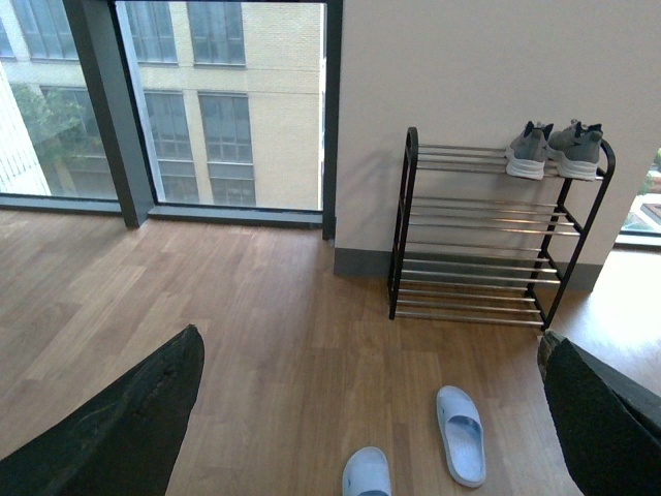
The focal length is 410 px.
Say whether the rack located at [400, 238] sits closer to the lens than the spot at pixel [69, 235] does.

Yep

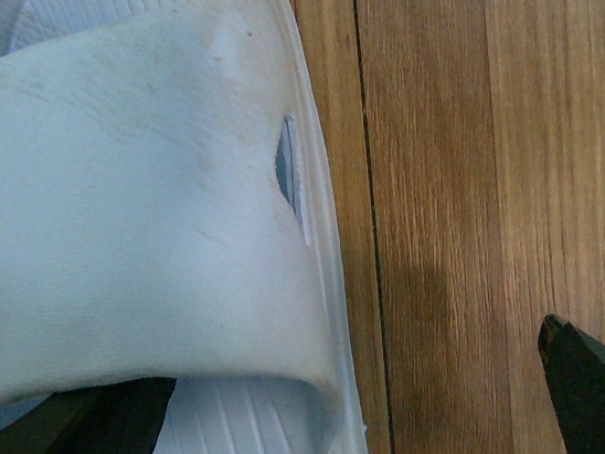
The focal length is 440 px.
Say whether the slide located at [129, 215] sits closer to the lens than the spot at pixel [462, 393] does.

Yep

